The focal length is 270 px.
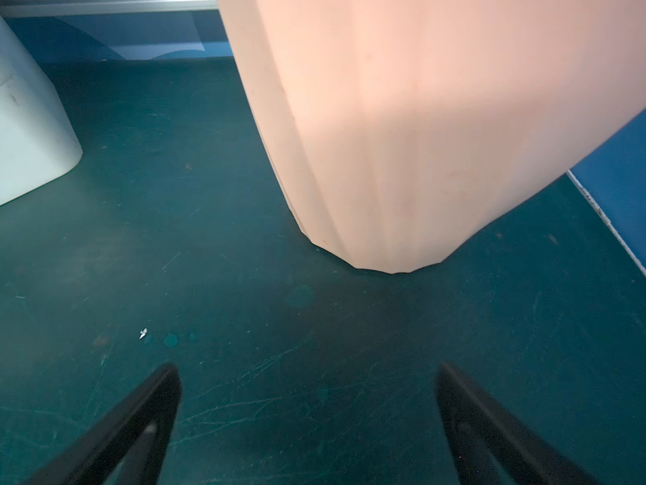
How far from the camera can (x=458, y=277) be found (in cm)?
20.3

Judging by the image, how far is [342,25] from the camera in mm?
65

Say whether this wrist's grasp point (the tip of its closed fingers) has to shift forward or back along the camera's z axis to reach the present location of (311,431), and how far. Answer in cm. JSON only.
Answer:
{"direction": "forward", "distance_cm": 5.3}

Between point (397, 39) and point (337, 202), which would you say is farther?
point (337, 202)

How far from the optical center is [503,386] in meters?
0.169

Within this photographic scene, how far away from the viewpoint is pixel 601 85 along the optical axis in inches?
2.93

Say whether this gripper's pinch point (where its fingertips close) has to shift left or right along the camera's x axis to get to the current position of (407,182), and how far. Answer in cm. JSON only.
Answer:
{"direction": "right", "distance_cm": 3.8}

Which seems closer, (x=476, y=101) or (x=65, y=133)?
(x=476, y=101)

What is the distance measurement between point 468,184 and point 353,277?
110mm

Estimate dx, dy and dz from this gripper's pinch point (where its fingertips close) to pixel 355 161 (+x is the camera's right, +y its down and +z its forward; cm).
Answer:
(1.9, -7.5, 0.1)

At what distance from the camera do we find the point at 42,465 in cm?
13.3

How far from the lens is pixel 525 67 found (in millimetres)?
67

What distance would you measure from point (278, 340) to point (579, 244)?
0.234 m

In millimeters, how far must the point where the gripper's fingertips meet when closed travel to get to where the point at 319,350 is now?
76

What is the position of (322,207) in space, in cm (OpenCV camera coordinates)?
(-0.1, -1.7, 13.9)

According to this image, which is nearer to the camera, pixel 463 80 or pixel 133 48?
pixel 463 80

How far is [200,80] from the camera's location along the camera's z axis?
0.324 m

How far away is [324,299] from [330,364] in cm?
3.9

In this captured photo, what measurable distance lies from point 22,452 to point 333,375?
0.170 m

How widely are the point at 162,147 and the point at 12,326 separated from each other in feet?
0.573

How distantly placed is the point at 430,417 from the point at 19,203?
0.349 m

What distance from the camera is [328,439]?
14.8 cm

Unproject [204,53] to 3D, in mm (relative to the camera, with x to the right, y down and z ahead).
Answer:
(-165, -243, 354)

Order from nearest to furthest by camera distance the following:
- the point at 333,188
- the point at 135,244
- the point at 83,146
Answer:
the point at 333,188 → the point at 135,244 → the point at 83,146

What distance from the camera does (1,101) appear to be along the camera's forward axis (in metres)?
0.176

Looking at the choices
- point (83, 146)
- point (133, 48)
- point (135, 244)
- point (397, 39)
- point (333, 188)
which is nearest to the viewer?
point (397, 39)

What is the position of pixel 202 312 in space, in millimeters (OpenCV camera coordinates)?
(-82, 43, 178)
